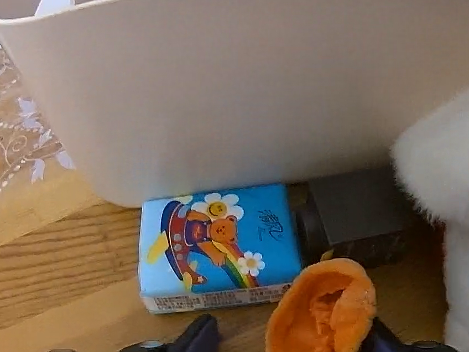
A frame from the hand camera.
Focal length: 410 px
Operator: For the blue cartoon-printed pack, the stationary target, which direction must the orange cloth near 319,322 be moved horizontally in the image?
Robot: Left
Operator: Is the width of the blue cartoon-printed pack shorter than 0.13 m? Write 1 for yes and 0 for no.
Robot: 1
